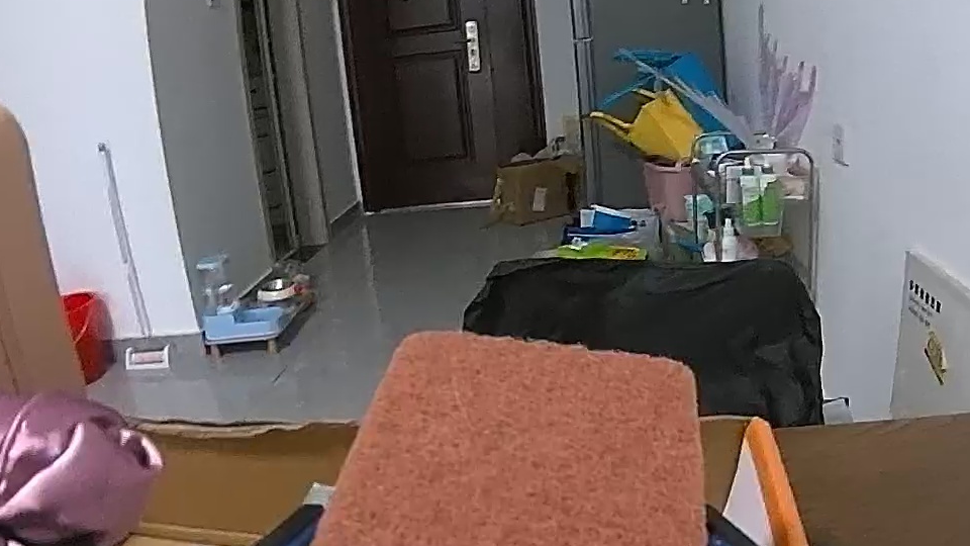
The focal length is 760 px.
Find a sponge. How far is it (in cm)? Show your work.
Pixel: (516, 523)
Opposite edges: (320, 521), (708, 544)
Apparent size = √((708 − 320)² + (544 − 521)²) = 389 px
Actual size ≈ 6.3 cm
Distance from the camera = focal length × actual size / apparent size = 760 × 6.3 / 389 = 12.3 cm
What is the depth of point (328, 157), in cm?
401.3
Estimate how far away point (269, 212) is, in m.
3.379
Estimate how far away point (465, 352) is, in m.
0.154
